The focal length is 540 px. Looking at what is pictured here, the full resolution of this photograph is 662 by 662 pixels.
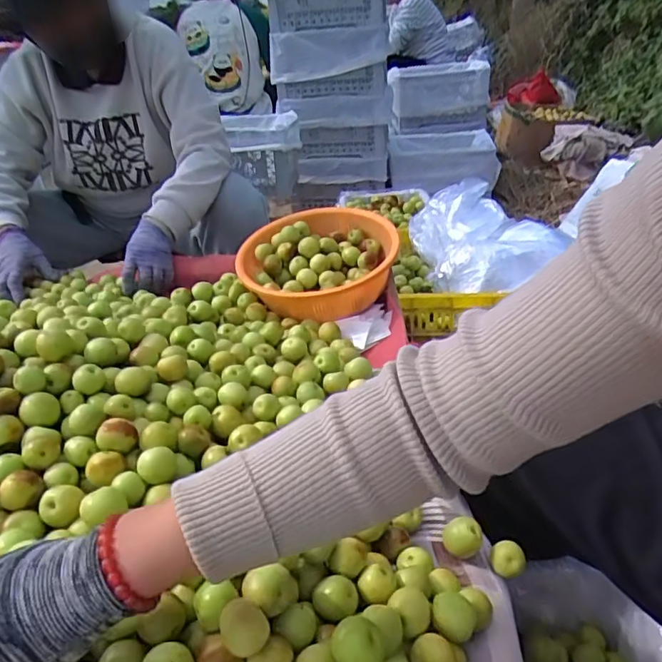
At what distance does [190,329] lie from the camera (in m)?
0.741

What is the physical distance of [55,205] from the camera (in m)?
1.409

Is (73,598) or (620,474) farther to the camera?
(620,474)

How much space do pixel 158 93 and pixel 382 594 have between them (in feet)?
4.210

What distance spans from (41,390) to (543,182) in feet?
7.404

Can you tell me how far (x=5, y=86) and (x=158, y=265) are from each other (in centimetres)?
70.0

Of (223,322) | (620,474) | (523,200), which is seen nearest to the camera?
(620,474)

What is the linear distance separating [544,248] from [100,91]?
1115 mm

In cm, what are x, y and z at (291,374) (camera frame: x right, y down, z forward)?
(-5.0, 5.6, 68.4)

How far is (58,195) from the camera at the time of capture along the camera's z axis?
1.453m

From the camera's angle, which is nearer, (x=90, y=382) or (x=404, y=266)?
(x=90, y=382)

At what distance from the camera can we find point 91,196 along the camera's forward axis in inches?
55.44

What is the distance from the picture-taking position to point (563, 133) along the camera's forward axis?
2495 mm

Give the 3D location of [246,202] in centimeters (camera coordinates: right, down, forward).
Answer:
(-19.4, -29.5, 123.6)

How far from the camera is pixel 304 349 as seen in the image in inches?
29.36

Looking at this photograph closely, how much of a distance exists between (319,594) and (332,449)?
17.0 centimetres

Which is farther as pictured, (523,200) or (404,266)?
(523,200)

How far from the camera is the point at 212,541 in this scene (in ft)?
0.980

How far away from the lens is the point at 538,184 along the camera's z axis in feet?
7.609

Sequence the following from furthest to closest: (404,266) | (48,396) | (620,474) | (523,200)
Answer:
(523,200)
(404,266)
(48,396)
(620,474)

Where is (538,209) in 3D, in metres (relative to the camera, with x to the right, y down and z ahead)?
(0.791, -0.463, 2.050)

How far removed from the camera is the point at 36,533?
0.454m

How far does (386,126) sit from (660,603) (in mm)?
2046
